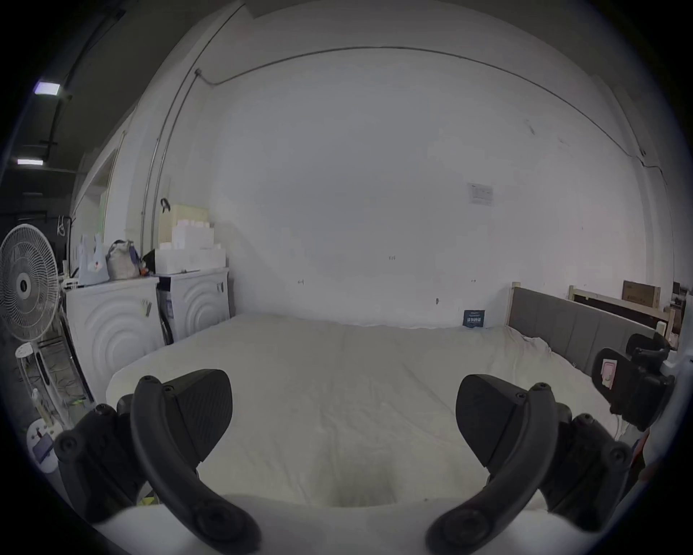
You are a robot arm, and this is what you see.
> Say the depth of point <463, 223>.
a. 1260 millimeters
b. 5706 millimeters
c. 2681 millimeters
a
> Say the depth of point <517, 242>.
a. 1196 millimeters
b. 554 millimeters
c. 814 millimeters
a
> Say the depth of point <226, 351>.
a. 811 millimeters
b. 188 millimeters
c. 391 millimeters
a
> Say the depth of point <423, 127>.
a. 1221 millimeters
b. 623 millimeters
a
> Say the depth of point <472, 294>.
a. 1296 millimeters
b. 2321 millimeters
a
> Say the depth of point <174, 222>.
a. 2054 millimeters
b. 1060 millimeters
b
